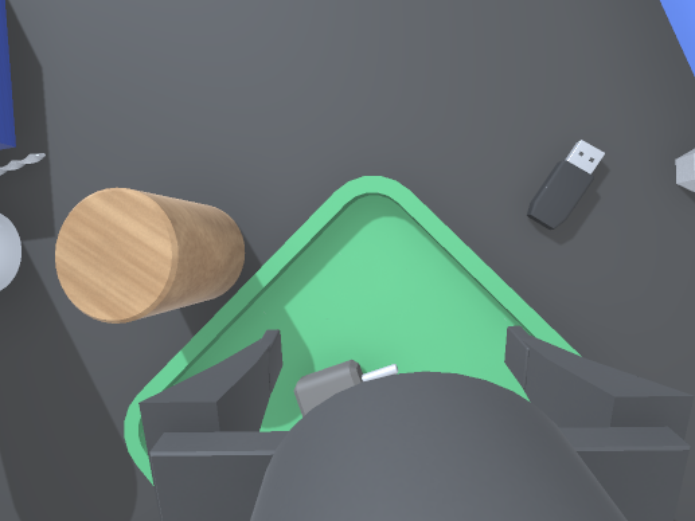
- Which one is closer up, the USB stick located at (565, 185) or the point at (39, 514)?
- the USB stick located at (565, 185)
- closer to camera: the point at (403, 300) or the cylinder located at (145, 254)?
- the cylinder located at (145, 254)
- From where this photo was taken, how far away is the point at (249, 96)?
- 17.8 centimetres
